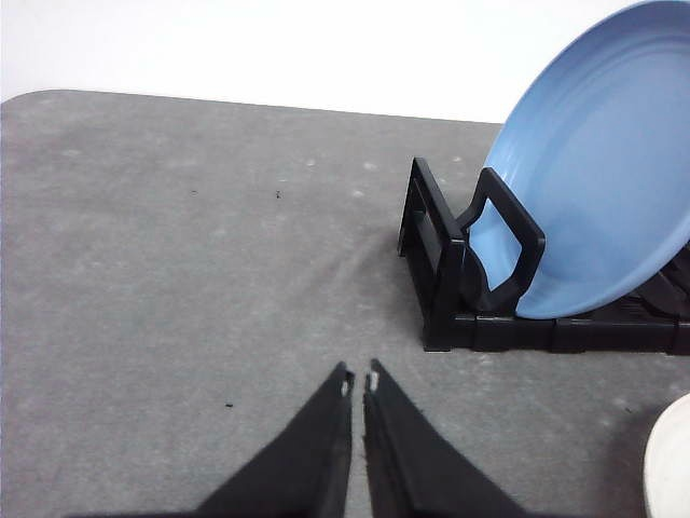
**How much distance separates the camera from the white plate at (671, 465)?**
Looks like 8.8 in.

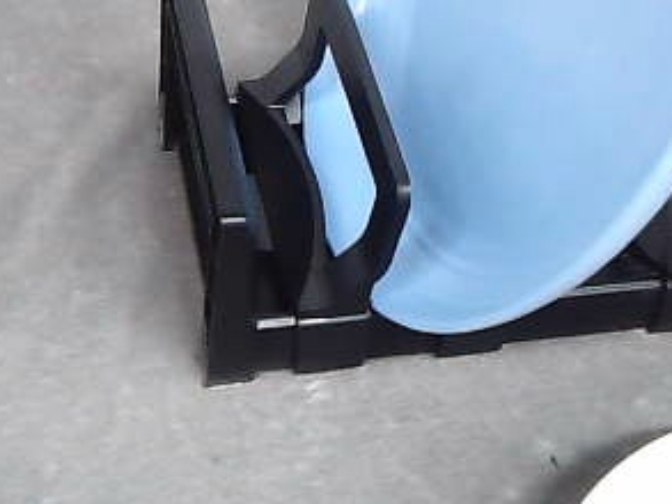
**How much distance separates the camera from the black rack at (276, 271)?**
Looks like 13.6 in.

